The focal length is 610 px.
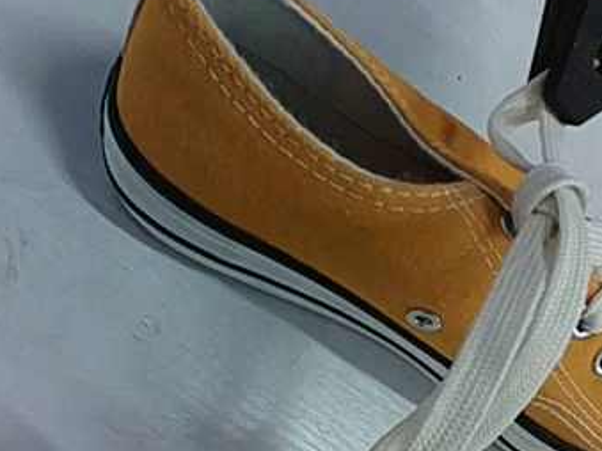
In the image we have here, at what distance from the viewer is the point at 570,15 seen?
13.7 centimetres

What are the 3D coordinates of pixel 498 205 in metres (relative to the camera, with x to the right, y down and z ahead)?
(0.046, -0.004, 0.136)

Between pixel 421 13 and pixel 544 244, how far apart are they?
0.499 ft

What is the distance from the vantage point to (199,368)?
0.160 metres

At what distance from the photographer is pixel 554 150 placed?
149mm

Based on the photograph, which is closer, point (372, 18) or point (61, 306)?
point (61, 306)

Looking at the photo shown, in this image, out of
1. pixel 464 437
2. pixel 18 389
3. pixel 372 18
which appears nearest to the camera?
pixel 464 437

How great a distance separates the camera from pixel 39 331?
14.7 cm

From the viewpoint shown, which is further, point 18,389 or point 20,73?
point 20,73

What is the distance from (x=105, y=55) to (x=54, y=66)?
0.67 inches

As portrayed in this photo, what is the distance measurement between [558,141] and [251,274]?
3.52 inches

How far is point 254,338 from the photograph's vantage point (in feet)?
0.553

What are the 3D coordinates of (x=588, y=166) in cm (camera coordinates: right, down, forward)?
(12.8, -2.5, 24.8)

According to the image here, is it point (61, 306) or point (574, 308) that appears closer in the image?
point (574, 308)

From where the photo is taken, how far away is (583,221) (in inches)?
4.81

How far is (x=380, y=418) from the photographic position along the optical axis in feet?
0.571

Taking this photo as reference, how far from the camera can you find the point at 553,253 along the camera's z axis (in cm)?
11.6

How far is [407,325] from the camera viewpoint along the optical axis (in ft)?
0.487

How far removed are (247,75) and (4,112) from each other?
8.9cm

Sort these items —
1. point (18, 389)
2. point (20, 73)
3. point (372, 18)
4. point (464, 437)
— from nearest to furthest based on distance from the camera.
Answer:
point (464, 437) < point (18, 389) < point (20, 73) < point (372, 18)

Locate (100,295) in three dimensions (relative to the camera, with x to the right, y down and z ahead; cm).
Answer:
(-5.4, 1.9, 15.6)

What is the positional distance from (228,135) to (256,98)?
0.011 m

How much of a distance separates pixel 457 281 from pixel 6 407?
115 millimetres
